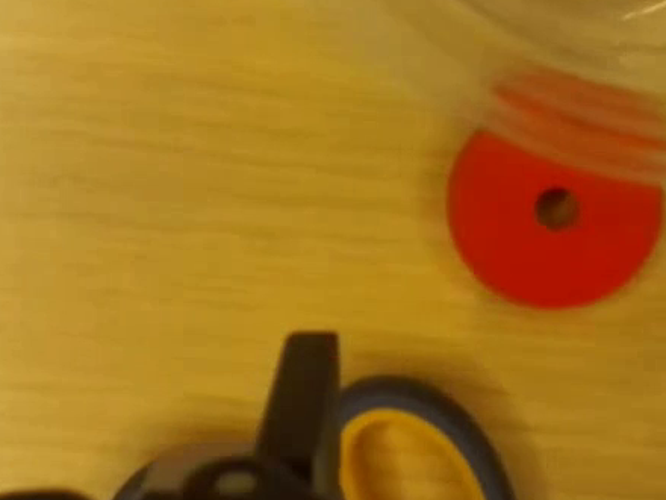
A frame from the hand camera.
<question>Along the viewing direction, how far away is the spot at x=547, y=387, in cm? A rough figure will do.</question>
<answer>Around 20 centimetres.</answer>
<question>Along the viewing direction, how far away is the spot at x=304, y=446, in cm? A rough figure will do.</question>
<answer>Around 13 centimetres.</answer>
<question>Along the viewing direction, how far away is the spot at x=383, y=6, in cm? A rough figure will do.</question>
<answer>Around 19 centimetres.</answer>
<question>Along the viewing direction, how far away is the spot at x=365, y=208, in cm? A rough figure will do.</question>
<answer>Around 20 centimetres.</answer>
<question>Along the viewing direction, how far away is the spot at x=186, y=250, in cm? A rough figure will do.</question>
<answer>Around 20 centimetres.</answer>
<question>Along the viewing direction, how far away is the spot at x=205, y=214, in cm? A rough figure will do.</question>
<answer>Around 20 centimetres.</answer>
